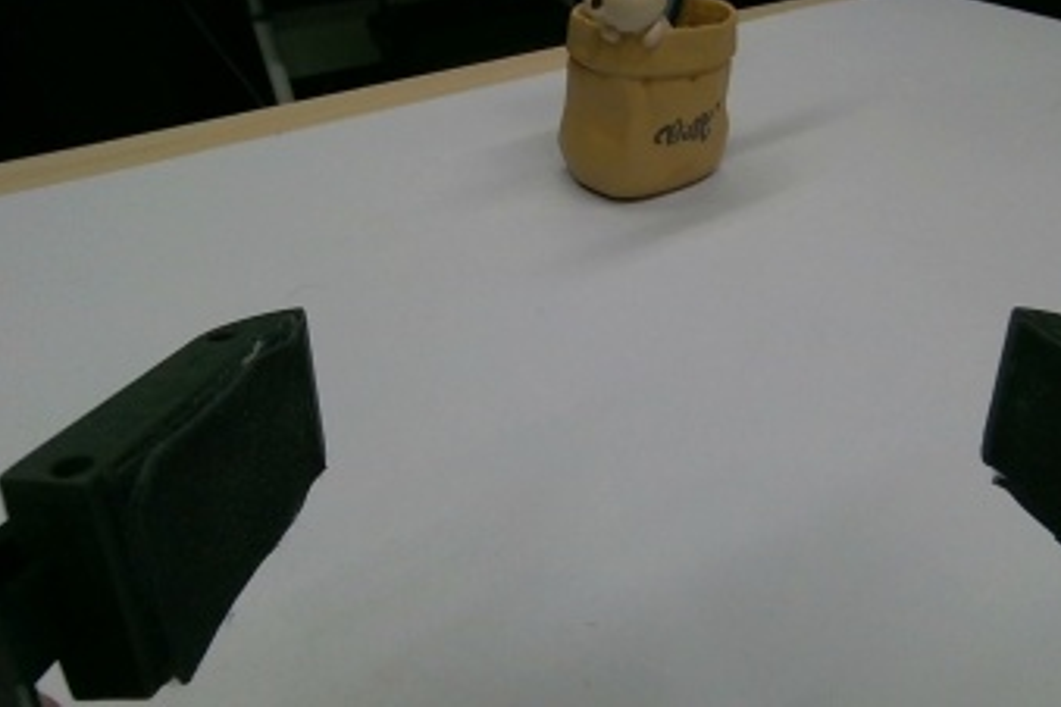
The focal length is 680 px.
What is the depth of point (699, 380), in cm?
23.4
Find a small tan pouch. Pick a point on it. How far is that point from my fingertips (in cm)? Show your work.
Where the fingertips would meet: pixel (665, 376), depth ≈ 11.4 cm
Small tan pouch: pixel (646, 95), depth ≈ 29.6 cm
Ahead = object depth − fingertip depth = 29.6 − 11.4 = 18.2 cm
Right of the fingertips ≈ 0.7 cm
Down from the fingertips ≈ -11.1 cm
Straight-line distance = √(ahead² + right² + down²) = √(18.2² + 0.7² + (-11.1)²) = 21.3 cm
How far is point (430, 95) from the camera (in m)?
0.485
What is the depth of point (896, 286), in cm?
27.7
